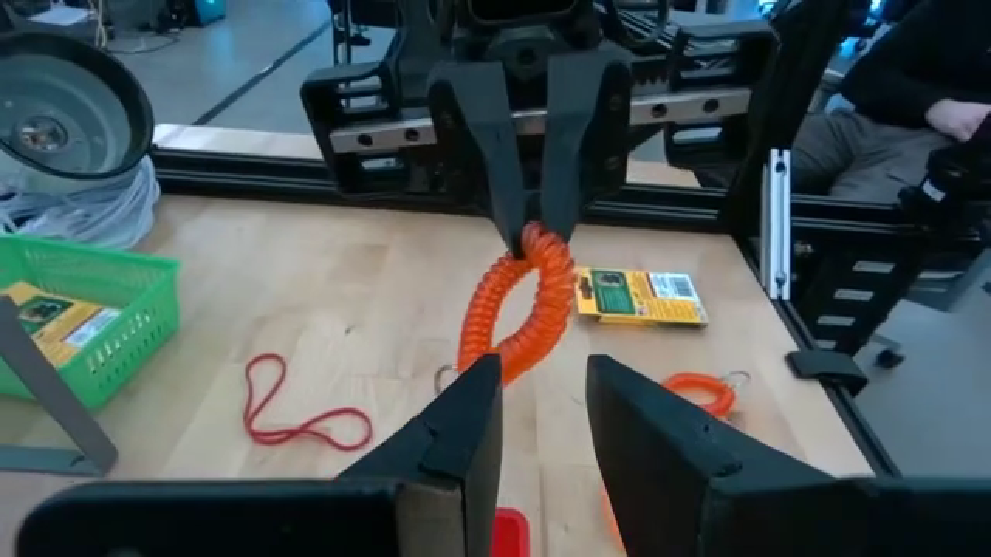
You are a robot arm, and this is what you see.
<question>Looking down the gripper's axis, how far ahead of the tips is the orange coil at x=528, y=345?</question>
<answer>2.2 centimetres</answer>
